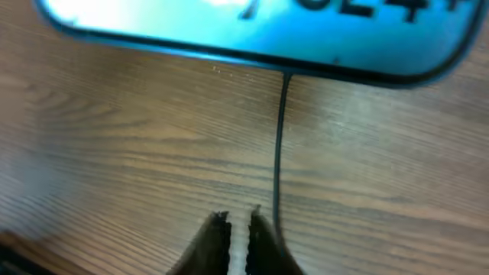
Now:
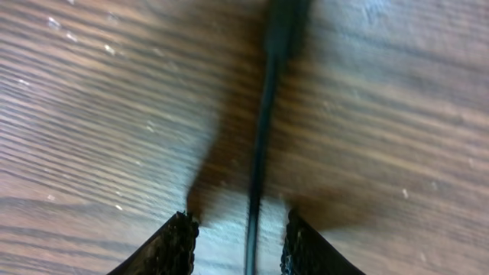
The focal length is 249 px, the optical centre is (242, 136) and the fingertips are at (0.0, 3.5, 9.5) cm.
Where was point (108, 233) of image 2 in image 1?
[212, 154]
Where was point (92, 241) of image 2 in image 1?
[203, 159]
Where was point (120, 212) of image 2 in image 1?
[219, 141]
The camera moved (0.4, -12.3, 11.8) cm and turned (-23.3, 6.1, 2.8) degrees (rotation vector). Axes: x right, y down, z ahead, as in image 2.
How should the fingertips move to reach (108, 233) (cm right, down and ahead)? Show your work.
Same point in image 1: (212, 154)
Lens distortion: small
Corrected for the turn = (212, 154) rotated by (23.3, -6.1, -2.8) degrees = (180, 51)
Disparity in y = 51 - 233 = -182 px
Pixels from centre = 51 - 136 = -85 px
Depth = (focal length * move down - pixels from centre * move ahead) / disparity = (249 * (-12.3) - (-85) * 11.8) / (-182) = (-3062.7 - (-1003)) / (-182) = -2059.7 / (-182) = 11.3 cm
Right of the camera = (x - centre x) * depth / focal length = (108 - 242) * 11.3 / 249 = -6.1 cm
Down from the camera = (y - centre y) * depth / focal length = (233 - 136) * 11.3 / 249 = 4.4 cm
From the fingertips = (right, down, depth) - fingertips = (-6.1, 4.4, 11.3) - (0.0, 3.5, 9.5) = (-6.1, 0.9, 1.8) cm
Between the fingers? no
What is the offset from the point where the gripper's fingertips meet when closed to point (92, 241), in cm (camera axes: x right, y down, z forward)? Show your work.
Same point in image 1: (203, 159)
Lens distortion: small
Corrected for the turn = (203, 159) rotated by (23.3, -6.1, -2.8) degrees = (171, 57)
Disparity in y = 57 - 241 = -184 px
Pixels from centre = 57 - 136 = -79 px
Depth = (focal length * move down - pixels from centre * move ahead) / disparity = (249 * (-12.3) - (-79) * 11.8) / (-184) = (-3062.7 - (-932.2)) / (-184) = -2130.5 / (-184) = 11.6 cm
Right of the camera = (x - centre x) * depth / focal length = (92 - 242) * 11.6 / 249 = -7.0 cm
Down from the camera = (y - centre y) * depth / focal length = (241 - 136) * 11.6 / 249 = 4.9 cm
From the fingertips = (right, down, depth) - fingertips = (-7.0, 4.9, 11.6) - (0.0, 3.5, 9.5) = (-7.0, 1.4, 2.1) cm
Between the fingers? no
